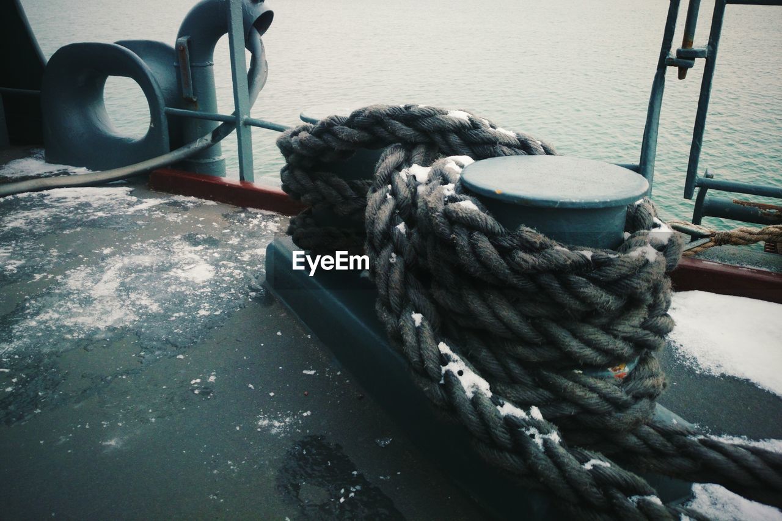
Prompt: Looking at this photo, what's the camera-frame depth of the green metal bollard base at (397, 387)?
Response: Around 156 cm

